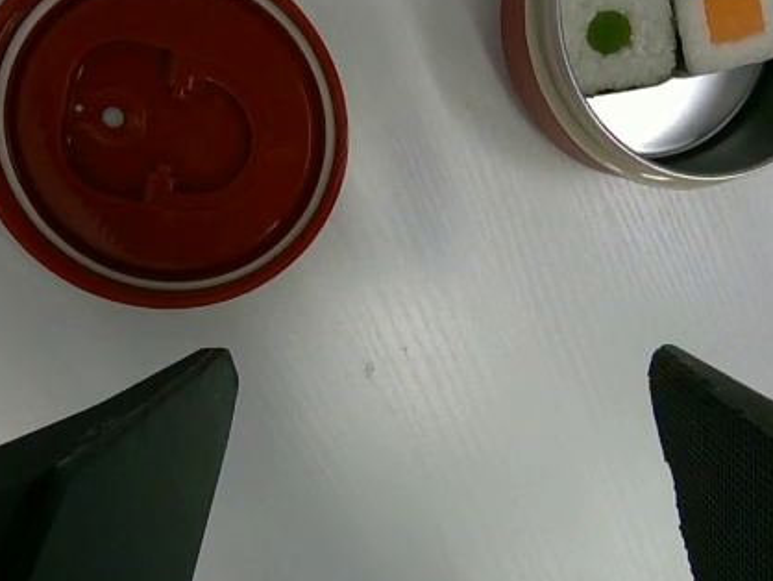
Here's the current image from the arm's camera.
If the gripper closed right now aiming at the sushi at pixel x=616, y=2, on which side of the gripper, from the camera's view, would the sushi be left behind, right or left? right
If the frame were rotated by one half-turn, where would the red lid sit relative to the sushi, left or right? right
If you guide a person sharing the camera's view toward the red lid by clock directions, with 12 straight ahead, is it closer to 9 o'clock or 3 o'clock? 9 o'clock
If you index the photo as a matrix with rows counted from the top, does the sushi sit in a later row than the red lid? no
